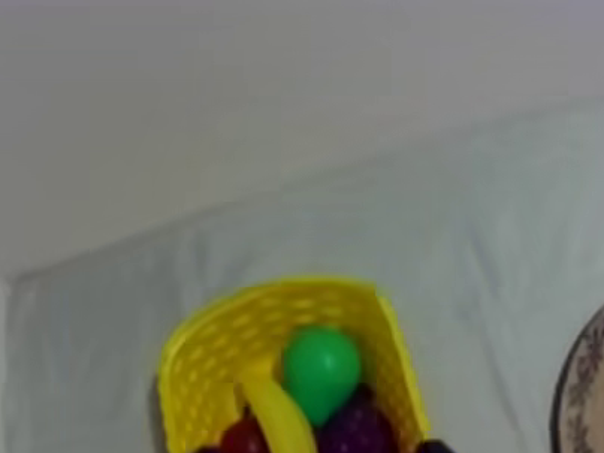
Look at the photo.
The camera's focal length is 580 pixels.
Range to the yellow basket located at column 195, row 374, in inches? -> 18.2 in
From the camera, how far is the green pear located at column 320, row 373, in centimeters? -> 47.1 cm
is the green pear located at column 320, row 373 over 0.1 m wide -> no
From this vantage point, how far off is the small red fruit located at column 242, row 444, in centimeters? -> 47.3 cm
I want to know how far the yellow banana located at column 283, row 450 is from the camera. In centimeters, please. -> 45.6 cm
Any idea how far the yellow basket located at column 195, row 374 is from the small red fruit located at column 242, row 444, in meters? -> 0.073 m
